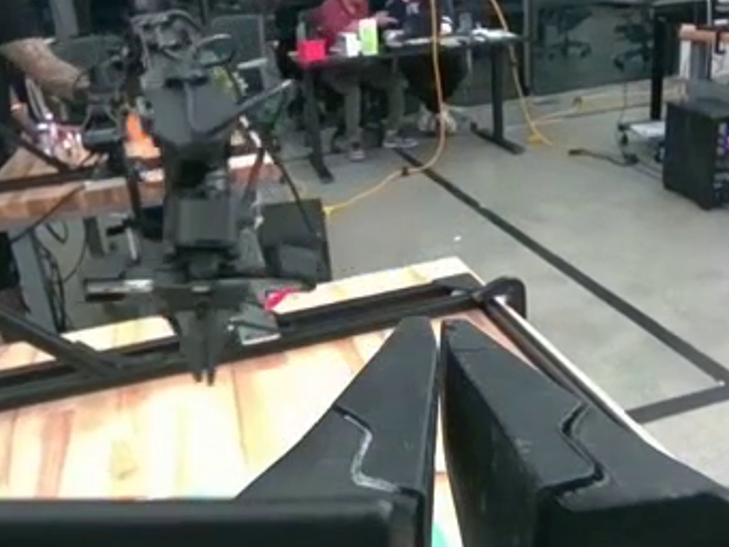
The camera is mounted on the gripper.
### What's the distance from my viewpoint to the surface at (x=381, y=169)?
4.738 meters.

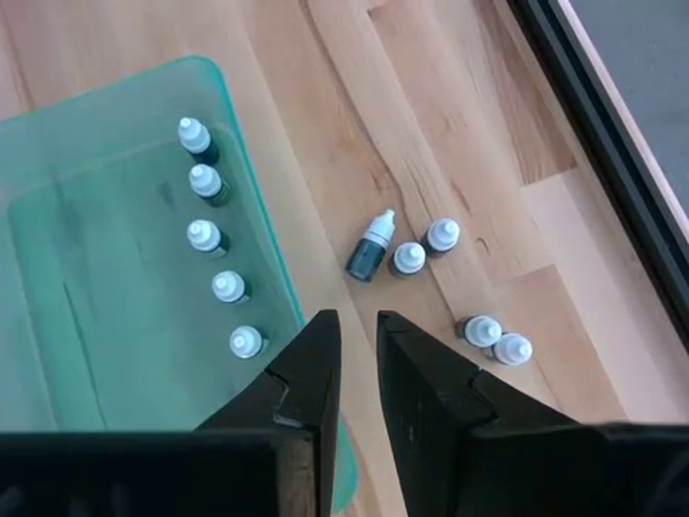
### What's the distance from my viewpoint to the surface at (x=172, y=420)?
0.289 meters.

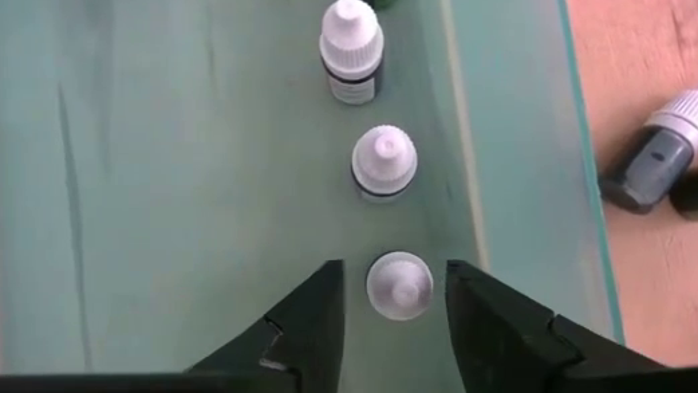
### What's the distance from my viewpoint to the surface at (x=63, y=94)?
0.159 meters.

